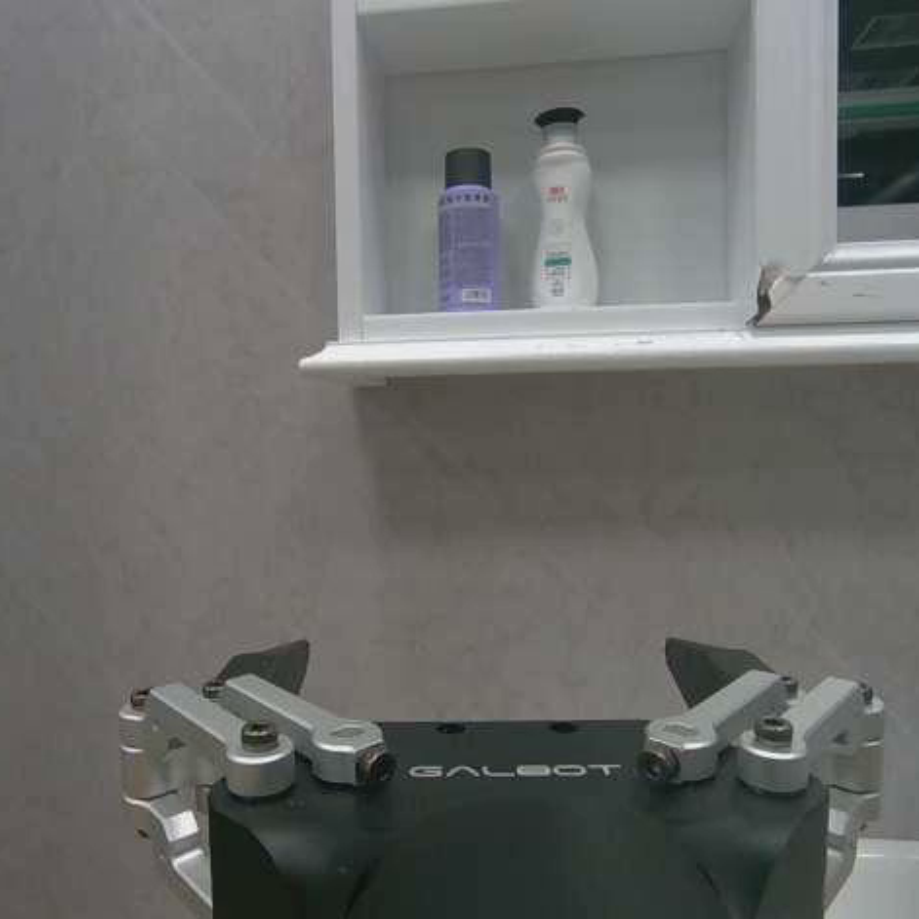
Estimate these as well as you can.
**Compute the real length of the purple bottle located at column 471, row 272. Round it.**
0.12 m

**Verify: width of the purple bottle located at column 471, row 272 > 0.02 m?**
Yes

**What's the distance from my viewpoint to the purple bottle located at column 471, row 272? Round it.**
0.55 m

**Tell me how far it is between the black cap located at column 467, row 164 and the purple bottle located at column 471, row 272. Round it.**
0.08 m

